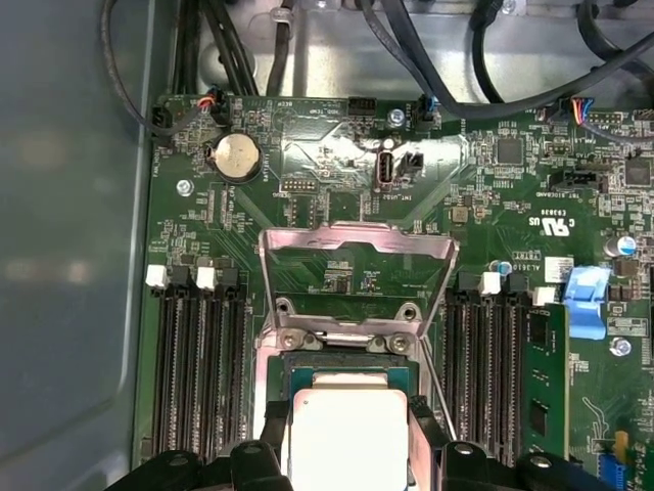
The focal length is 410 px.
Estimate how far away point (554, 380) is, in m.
0.150
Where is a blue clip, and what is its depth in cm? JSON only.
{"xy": [587, 285], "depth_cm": 17.1}
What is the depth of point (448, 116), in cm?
18.4
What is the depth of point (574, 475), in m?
0.095
